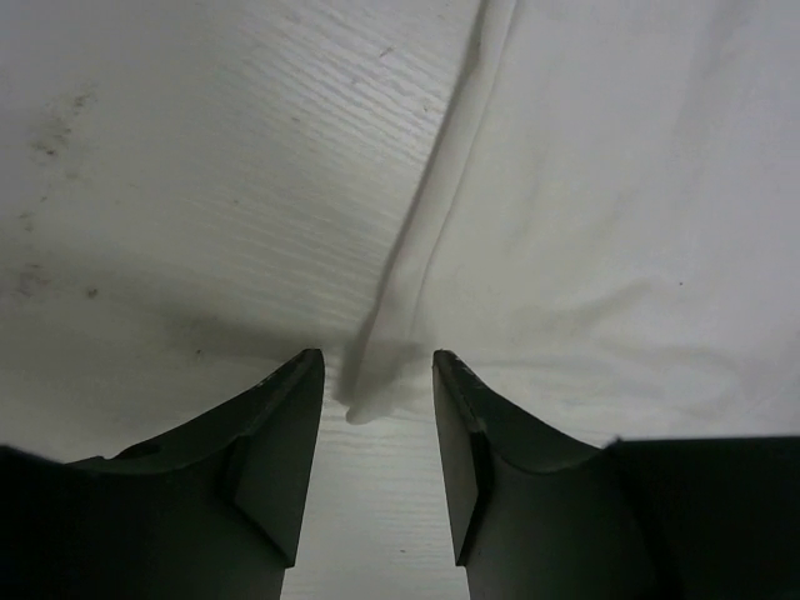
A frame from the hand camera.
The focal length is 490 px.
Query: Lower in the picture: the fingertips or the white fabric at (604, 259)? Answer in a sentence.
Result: The fingertips are lower in the picture.
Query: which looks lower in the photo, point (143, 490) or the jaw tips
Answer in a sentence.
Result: Point (143, 490) is lower in the photo.
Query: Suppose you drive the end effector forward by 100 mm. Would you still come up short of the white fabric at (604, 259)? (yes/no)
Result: no
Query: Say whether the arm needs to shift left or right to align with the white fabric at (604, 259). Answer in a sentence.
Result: It's right for the white fabric at (604, 259).
